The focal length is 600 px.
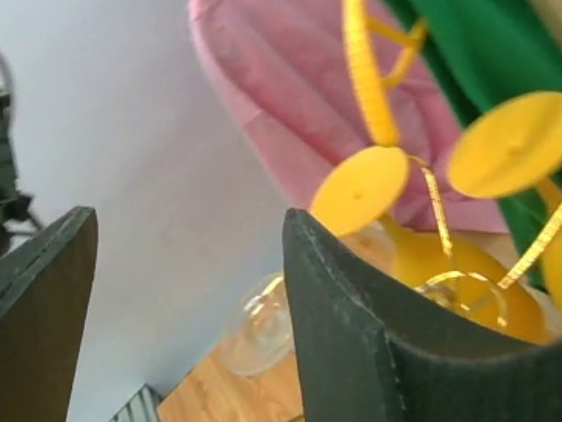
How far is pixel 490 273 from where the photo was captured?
42.2 cm

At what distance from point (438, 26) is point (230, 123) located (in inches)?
26.25

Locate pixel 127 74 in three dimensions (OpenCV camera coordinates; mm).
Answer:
(-240, -212, 901)

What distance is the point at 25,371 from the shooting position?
95 millimetres

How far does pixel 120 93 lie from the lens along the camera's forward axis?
0.906m

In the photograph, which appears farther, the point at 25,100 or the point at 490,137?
the point at 25,100

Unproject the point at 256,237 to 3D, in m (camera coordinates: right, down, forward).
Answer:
(-0.046, 0.046, 1.071)

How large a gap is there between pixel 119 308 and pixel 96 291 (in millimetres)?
51

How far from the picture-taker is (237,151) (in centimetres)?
101.2

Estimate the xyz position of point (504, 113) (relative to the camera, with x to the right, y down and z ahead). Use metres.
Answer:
(0.128, -0.057, 0.357)

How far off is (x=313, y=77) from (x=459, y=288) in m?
0.454

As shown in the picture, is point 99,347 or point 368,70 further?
point 99,347

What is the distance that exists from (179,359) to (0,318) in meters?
1.041

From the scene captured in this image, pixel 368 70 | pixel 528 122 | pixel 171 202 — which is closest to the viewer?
pixel 368 70

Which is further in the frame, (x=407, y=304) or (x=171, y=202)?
(x=171, y=202)

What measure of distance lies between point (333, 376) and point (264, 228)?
38.37 inches

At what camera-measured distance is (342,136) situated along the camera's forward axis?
72.9 cm

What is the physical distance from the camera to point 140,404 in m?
1.045

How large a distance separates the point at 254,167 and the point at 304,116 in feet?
1.119

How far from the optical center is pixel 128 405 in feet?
3.485

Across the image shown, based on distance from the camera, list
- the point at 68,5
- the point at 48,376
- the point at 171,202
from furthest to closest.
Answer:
the point at 171,202 → the point at 68,5 → the point at 48,376

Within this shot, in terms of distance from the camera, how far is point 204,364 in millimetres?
1004

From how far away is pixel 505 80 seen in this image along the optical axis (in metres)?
0.394
